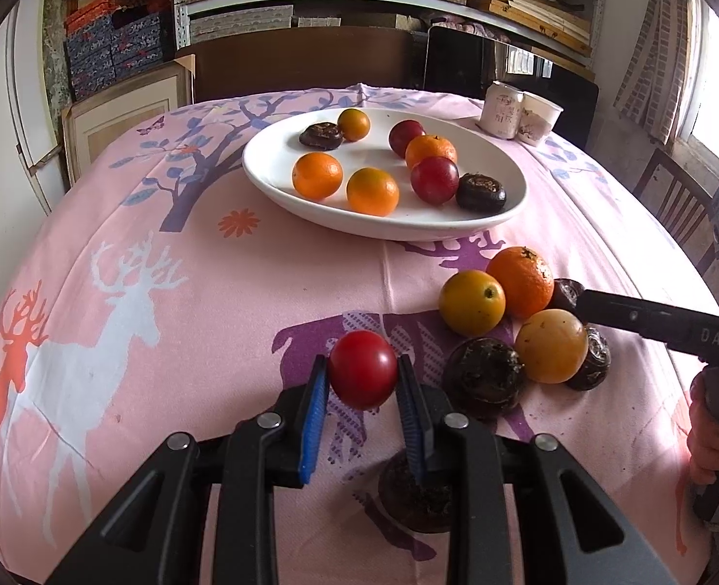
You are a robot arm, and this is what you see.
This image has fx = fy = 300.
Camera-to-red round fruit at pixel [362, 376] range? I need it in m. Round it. approx. 0.11 m
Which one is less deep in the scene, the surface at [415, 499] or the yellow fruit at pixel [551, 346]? the surface at [415, 499]
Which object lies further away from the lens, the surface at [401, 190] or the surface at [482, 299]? the surface at [401, 190]
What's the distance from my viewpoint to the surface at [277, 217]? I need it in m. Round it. approx. 0.22 m
